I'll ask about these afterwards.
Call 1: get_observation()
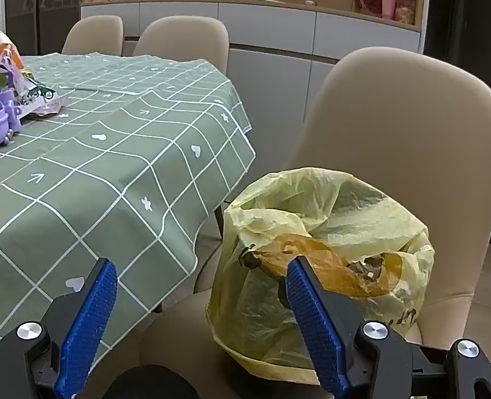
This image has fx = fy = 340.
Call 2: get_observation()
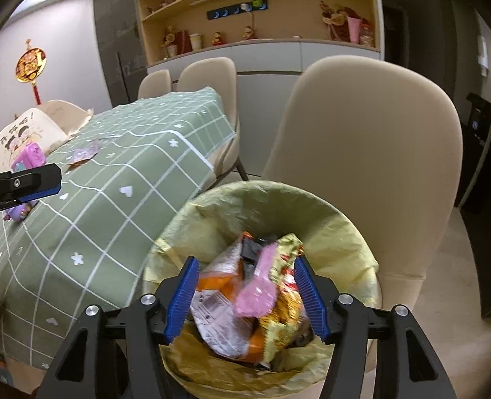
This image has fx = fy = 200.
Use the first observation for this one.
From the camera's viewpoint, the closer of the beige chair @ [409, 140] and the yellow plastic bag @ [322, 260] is the yellow plastic bag.
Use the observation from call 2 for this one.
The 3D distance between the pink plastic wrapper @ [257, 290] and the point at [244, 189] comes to 118 mm.
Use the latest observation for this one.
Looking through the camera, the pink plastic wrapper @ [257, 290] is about 182 mm away.
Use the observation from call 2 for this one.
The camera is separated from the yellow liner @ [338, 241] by 188 mm.
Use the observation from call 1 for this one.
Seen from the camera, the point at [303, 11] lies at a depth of 1179 mm.
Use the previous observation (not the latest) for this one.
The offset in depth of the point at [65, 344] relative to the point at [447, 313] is -434 mm.
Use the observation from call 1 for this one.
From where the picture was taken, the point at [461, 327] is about 467 mm away.
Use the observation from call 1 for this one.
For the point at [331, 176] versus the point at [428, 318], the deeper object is the point at [428, 318].
